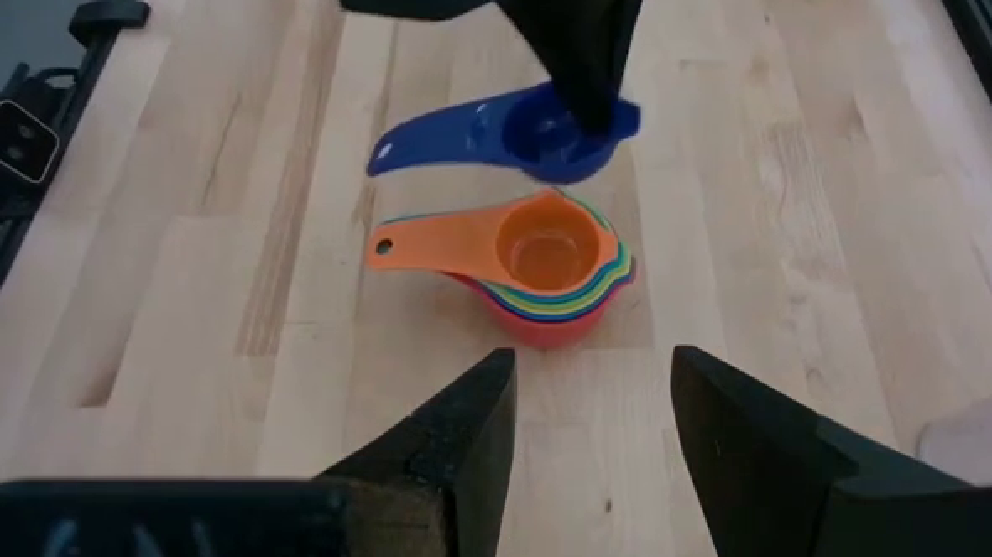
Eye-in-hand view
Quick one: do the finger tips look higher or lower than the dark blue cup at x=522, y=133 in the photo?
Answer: lower
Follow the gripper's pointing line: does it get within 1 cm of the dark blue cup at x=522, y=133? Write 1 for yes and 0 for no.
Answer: 0
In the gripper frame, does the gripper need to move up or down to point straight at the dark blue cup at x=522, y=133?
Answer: up
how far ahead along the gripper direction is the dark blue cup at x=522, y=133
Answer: 14.9 cm
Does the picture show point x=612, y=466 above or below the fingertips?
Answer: below
